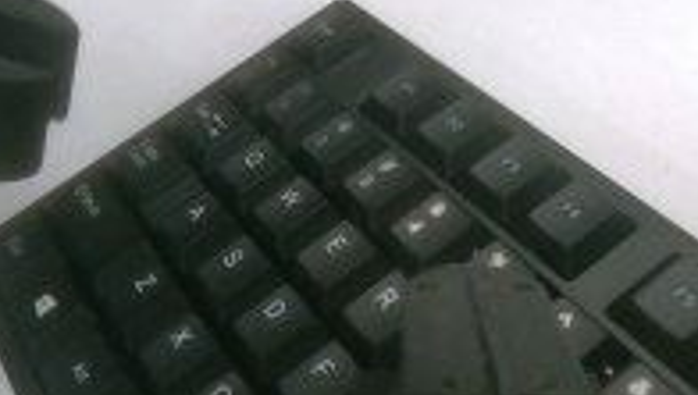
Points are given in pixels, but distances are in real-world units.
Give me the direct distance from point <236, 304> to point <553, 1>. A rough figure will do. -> Just about 14 centimetres.
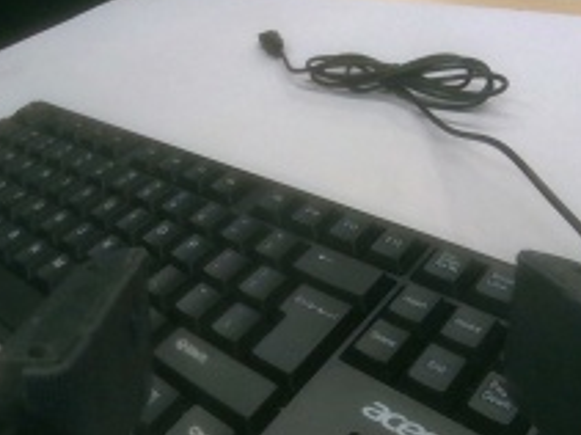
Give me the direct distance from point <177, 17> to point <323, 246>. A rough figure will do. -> Just about 40 centimetres.
